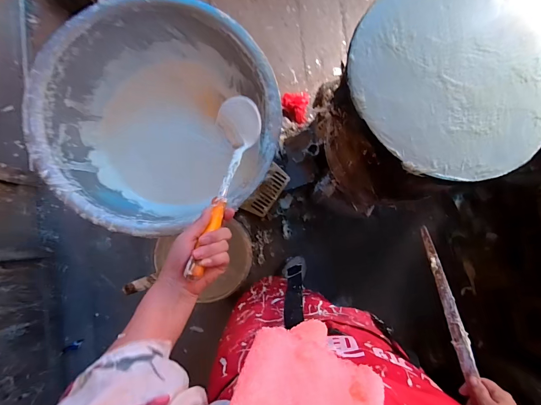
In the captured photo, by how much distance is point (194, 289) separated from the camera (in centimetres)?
44.5

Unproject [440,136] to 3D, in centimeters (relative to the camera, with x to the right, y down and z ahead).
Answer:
(28.5, -11.0, 50.5)

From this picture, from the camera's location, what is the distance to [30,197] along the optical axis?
1379 mm

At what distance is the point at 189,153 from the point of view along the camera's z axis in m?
0.982

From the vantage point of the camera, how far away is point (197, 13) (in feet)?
2.367

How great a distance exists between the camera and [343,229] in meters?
1.412

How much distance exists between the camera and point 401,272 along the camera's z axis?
135.5 centimetres

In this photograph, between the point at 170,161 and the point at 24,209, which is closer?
the point at 170,161

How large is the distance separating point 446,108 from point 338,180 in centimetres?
40.8

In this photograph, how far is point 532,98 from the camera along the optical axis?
51.1 centimetres

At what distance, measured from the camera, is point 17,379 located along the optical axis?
44.57 inches

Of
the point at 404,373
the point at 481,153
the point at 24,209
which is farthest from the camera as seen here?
the point at 24,209

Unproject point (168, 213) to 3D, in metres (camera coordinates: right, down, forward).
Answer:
(-0.244, 0.029, 0.806)

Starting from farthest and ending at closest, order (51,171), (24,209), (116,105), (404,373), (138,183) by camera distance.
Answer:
(24,209) → (138,183) → (116,105) → (51,171) → (404,373)

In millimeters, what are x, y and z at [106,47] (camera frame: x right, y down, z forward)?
(-363, -345, 773)

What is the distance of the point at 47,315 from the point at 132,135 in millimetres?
853

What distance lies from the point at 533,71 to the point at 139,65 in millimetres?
848

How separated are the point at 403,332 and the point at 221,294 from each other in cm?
89.1

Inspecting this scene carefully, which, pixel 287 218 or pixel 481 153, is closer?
pixel 481 153

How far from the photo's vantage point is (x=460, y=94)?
509 millimetres

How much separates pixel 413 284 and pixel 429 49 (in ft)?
3.547

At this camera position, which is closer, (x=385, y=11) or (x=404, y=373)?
(x=404, y=373)

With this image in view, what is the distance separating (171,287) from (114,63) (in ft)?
2.026
